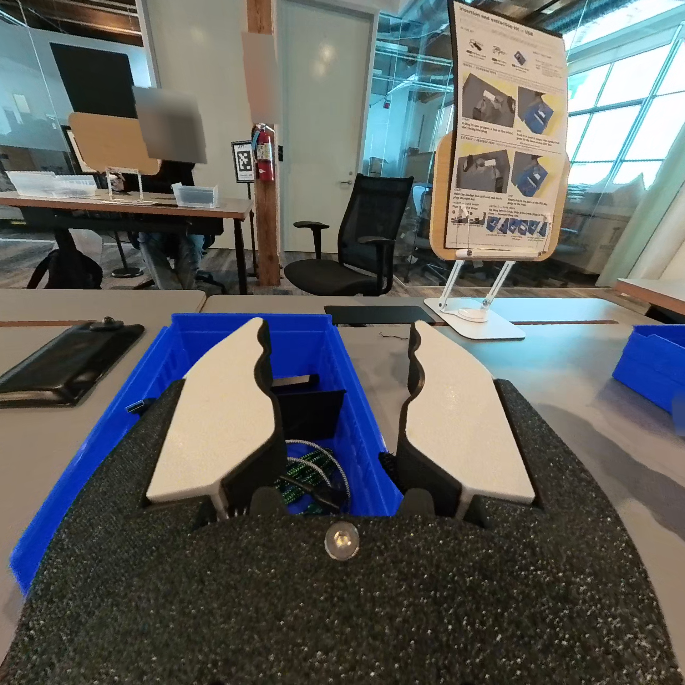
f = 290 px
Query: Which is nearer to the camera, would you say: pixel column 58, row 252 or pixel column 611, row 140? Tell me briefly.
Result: Looks like pixel column 58, row 252.
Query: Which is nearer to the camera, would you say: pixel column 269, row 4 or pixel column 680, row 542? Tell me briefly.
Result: Looks like pixel column 680, row 542.
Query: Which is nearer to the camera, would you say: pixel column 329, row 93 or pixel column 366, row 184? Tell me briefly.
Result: Looks like pixel column 366, row 184.
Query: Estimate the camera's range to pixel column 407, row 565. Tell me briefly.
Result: I'd estimate 0.05 m.
